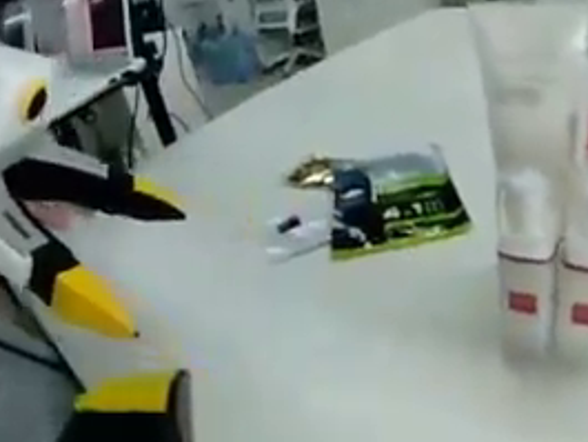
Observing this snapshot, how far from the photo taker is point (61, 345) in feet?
1.231

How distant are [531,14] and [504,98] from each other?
0.153 feet

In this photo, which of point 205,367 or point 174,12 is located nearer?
point 205,367

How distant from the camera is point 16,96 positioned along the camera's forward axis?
0.740 ft

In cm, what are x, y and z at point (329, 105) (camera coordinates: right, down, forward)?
(5.0, -16.8, 66.7)

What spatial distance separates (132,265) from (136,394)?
37.1 centimetres

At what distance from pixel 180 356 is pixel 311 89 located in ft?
1.791

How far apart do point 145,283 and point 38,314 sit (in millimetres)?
134

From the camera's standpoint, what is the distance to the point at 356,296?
33.0 cm

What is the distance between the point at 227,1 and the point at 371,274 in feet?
12.677

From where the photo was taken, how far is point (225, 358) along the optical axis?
0.316 m

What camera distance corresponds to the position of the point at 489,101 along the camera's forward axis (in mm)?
223

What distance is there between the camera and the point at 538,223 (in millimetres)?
184

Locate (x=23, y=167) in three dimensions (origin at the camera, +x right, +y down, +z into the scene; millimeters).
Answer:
(-182, -28, 270)

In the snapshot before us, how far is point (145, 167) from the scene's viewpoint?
2.175ft

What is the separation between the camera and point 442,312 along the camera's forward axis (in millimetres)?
292

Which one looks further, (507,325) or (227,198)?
(227,198)

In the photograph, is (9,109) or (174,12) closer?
(9,109)

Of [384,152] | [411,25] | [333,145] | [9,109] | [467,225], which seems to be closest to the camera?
[9,109]

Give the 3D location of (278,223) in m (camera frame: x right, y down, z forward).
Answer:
(-0.015, 0.002, 0.442)

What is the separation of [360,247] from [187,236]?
0.616ft

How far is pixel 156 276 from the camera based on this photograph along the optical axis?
1.389 feet

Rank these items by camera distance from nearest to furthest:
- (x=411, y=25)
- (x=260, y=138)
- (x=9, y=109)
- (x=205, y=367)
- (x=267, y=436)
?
(x=9, y=109), (x=267, y=436), (x=205, y=367), (x=260, y=138), (x=411, y=25)
